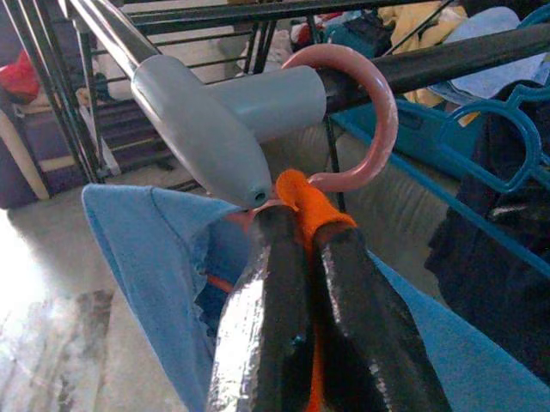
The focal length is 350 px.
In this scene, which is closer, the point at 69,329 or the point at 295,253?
the point at 295,253

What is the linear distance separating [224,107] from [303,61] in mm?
45

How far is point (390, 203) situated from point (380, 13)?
1.639 feet

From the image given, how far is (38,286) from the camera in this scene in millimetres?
1038

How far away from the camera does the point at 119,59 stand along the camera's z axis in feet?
0.45

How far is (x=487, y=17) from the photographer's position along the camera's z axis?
74.7 cm

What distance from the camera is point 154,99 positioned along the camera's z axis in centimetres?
8.8

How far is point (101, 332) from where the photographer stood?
0.93 meters

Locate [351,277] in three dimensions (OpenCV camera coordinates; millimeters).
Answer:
(13, 13, 64)

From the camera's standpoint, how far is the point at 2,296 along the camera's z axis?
3.315ft

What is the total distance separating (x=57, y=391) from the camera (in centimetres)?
81.0

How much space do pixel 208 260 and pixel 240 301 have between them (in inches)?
5.06

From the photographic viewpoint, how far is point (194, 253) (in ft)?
0.61

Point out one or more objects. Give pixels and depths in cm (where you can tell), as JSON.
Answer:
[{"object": "pink hanger", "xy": [362, 112]}, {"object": "grey corner joint", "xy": [215, 112], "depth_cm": 8.2}]

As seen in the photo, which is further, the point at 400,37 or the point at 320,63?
the point at 400,37

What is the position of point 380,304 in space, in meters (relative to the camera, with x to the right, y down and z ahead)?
(0.018, 0.017, 0.061)

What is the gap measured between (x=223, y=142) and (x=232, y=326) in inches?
1.56

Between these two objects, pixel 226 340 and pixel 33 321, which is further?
pixel 33 321
